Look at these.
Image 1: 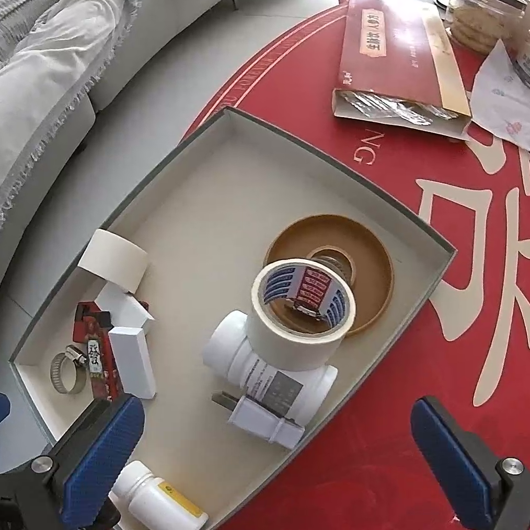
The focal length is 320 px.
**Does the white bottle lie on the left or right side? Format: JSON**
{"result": "left"}

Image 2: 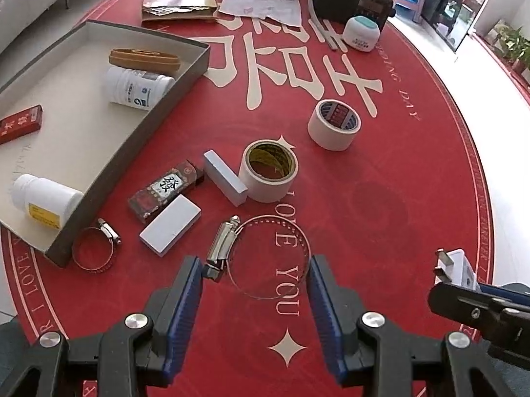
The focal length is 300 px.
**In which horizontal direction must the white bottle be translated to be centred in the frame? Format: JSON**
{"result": "right"}

